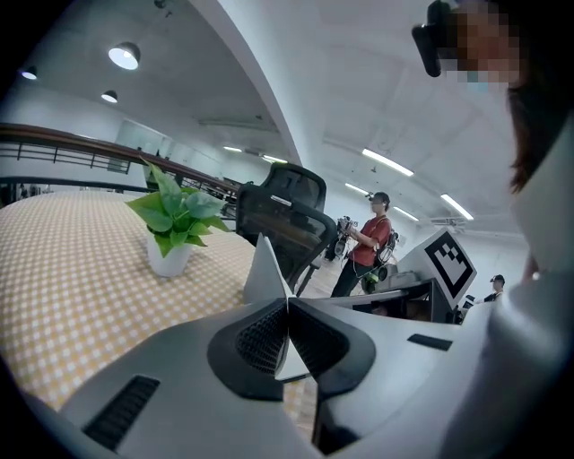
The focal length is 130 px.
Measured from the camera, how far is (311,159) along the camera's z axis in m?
3.530

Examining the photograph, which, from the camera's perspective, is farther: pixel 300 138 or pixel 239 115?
pixel 239 115

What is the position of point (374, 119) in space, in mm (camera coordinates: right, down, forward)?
(1827, -2306, 2037)

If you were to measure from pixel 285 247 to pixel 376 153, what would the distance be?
296.6cm

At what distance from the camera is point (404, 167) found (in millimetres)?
2124

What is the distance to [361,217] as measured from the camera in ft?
16.031

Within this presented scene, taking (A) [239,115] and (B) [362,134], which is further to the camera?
(A) [239,115]

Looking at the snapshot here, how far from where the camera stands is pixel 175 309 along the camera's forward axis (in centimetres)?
17.1

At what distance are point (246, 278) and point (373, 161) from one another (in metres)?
4.519

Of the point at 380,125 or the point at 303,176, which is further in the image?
the point at 380,125

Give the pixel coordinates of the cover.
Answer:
[265,272]

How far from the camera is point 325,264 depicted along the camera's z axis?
3700 millimetres

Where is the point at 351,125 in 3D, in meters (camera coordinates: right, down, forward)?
(1.512, -2.468, 2.506)

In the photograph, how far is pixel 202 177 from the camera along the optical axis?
1.003m

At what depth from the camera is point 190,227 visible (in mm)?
222

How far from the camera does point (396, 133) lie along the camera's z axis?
6.658ft

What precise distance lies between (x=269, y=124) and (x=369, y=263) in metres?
3.940

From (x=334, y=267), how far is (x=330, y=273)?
0.817 m
